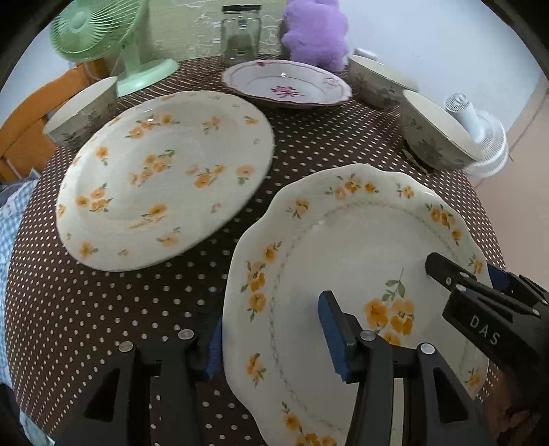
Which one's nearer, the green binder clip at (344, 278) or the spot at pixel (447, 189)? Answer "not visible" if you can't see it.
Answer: not visible
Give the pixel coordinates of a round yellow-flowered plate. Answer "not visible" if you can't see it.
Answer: (161, 178)
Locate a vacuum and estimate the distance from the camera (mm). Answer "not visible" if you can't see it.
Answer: not visible
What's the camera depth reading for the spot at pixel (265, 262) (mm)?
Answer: approx. 113 millimetres
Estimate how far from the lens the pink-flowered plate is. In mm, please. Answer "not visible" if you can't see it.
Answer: approx. 253 millimetres
